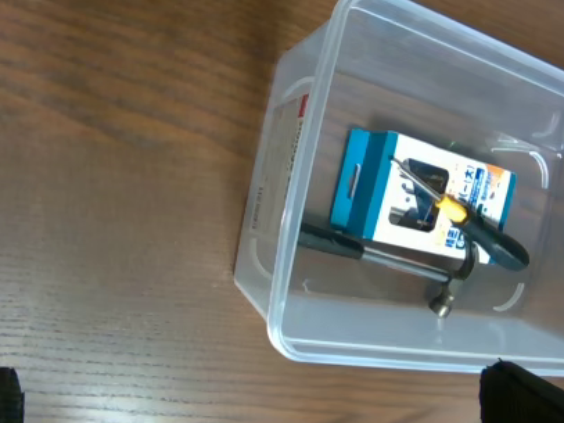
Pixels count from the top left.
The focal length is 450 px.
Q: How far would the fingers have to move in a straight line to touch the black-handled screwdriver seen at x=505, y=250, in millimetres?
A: About 304 mm.
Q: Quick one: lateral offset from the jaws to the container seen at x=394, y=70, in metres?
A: Right 0.089 m.
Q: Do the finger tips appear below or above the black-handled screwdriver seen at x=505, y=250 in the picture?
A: Below.
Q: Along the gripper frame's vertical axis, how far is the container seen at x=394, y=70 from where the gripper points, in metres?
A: Up 0.032 m.
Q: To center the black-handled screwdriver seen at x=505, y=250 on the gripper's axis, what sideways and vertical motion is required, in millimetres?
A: Right 180 mm, down 94 mm.
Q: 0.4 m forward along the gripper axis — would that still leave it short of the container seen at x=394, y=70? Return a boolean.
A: False
